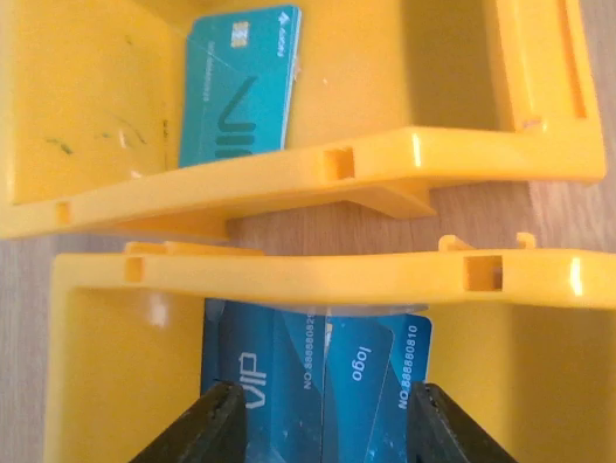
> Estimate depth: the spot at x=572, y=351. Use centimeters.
13.9 centimeters.
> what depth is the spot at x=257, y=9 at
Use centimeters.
20.0 centimeters.
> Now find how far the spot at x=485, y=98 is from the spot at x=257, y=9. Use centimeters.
10.6 centimeters.
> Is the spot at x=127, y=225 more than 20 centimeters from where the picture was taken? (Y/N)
N.
